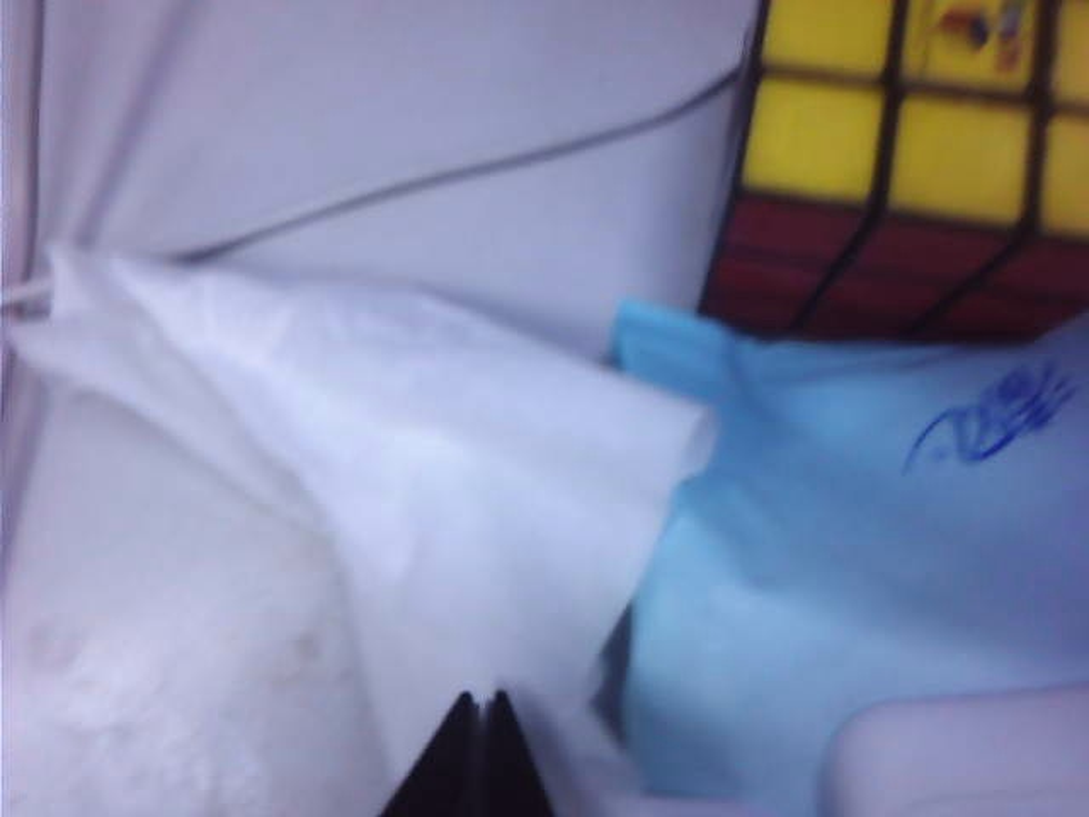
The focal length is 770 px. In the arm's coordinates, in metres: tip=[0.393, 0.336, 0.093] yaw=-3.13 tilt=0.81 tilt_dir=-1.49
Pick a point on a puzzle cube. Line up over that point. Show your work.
Puzzle cube: at (919, 152)
Where the gripper would land: (530, 673)
Offset right in the picture ≈ 0.057 m
Offset up in the picture ≈ 0.071 m
Picture right, in the arm's axes = (cos(yaw), sin(yaw)) = (cos(-3.13), sin(-3.13)) = (-1.000, -0.012)
Picture up, in the arm's axes = (-sin(yaw), cos(yaw)) = (0.012, -1.000)
Move = offset right × picture right + offset up × picture up = 0.057 × (-1.000, -0.012) + 0.071 × (0.012, -1.000) = (-0.056, -0.072) m
Goal = tip + move = (0.393, 0.336) + (-0.056, -0.072) = (0.337, 0.264) m
Length of the move = √((-0.056)² + (-0.072)²) = 0.091 m
Lined up before the move (within 0.02 m)? 0.091 ≥ 0.02, so no
